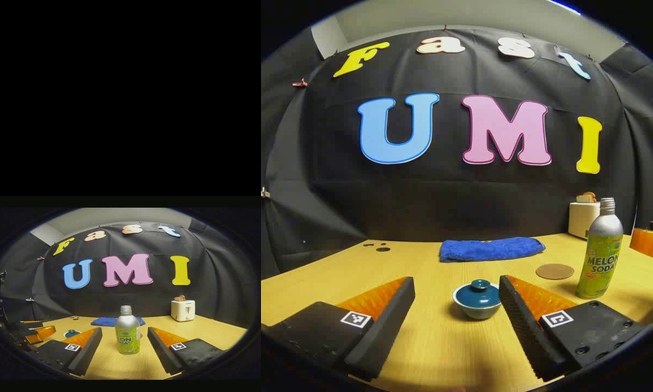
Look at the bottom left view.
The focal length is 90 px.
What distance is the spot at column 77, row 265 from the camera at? Roughly 25.1 inches.
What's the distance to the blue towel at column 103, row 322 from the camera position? Roughly 21.8 inches.
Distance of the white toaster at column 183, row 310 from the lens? Roughly 18.5 inches.
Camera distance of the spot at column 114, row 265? Roughly 25.1 inches.
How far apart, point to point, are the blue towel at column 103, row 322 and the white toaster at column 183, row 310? Roughly 20.4 inches.
